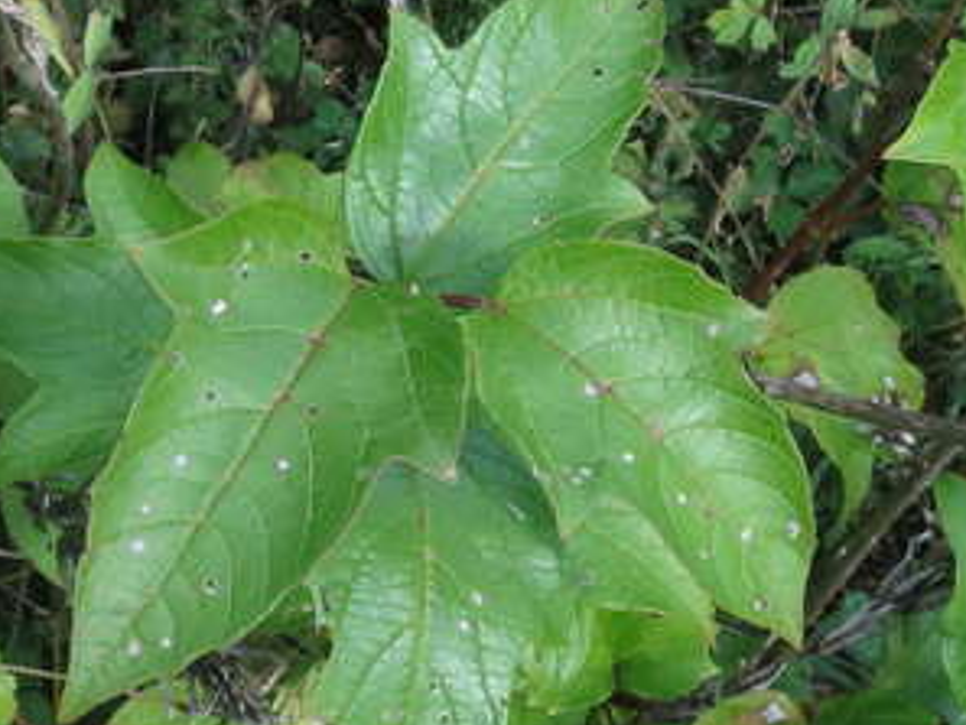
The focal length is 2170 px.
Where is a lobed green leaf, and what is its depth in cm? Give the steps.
Pixel: (648, 430)
Endpoints: (535, 251), (788, 638)
Span in the image = √((788 - 535)² + (638 - 251)²) = 462 px
True span ≈ 10.1 cm
Distance from the camera = focal length · true span / span in the image = 2170 · 10.1 / 462 = 47.4 cm
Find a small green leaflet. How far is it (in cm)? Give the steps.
Pixel: (252, 443)
Endpoints: (82, 710), (349, 281)
Span in the image = √((349 - 82)² + (710 - 281)²) = 505 px
True span ≈ 10.4 cm
Distance from the camera = focal length · true span / span in the image = 2170 · 10.4 / 505 = 44.7 cm
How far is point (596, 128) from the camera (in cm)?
51.1
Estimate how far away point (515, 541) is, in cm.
49.9
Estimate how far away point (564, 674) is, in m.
0.603
